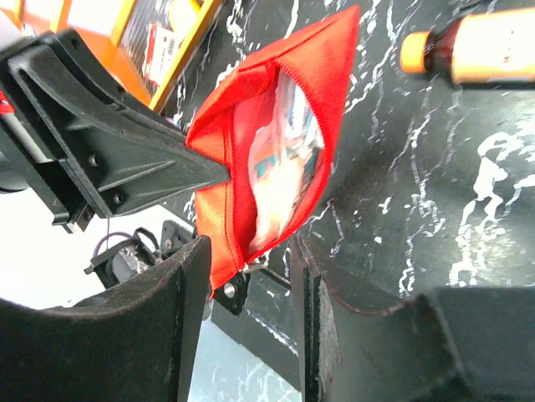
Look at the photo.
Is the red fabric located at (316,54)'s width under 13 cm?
yep
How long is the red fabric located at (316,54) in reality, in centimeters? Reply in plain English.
It's 16.7 cm long.
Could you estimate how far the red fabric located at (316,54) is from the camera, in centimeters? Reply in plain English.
About 17.4 cm from the camera.
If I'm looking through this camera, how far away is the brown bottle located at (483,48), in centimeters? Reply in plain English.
Roughly 21.0 cm from the viewpoint.
